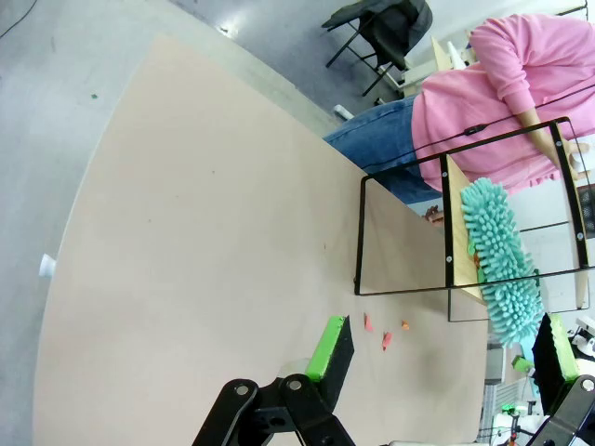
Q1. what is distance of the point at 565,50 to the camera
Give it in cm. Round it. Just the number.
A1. 47

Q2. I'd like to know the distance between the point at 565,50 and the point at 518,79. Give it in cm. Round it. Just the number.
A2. 15

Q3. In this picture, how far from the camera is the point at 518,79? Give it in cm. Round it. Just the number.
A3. 54

